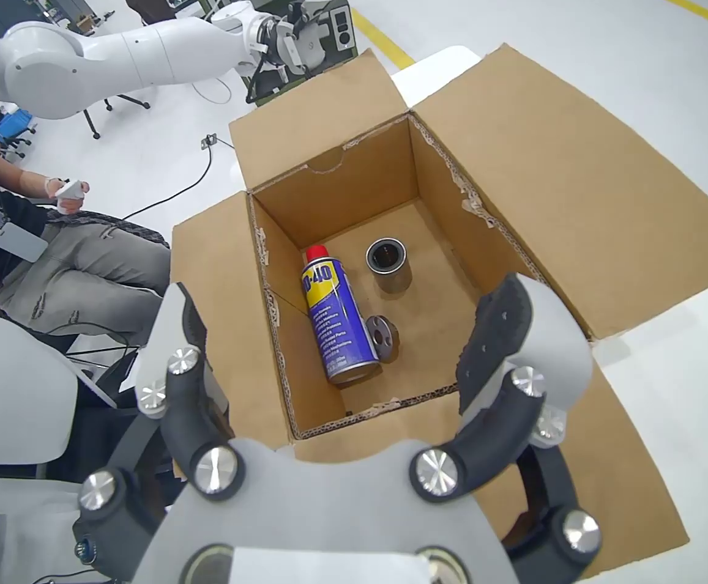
The blue spray can at [333, 317] is at a depth of 14.4 in.
The metal cylinder at [388, 264] is at a depth of 15.7 in.
The spot at pixel [536, 436] is at a depth of 2.9 in.
The spot at pixel [384, 272] is at a depth of 14.3 in.
The flange at [386, 337] is at a depth of 14.5 in.
The spot at pixel [549, 432] is at a depth of 2.9 in.
The estimated depth of the spot at pixel [409, 8] from the camera is 73.6 in.
The spot at pixel [200, 386] has a depth from the camera of 3.1 in.
